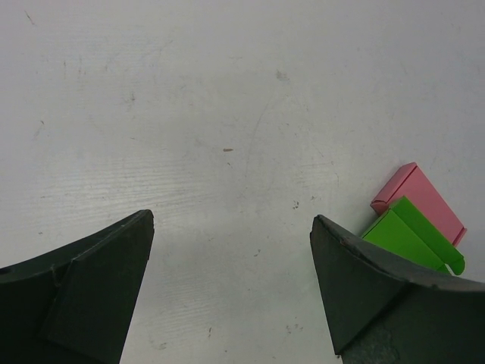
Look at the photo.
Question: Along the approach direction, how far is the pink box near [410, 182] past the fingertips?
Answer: around 18.4 cm

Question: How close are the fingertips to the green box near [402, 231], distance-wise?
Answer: around 32.8 cm

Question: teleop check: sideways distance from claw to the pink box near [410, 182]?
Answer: right 23.6 cm

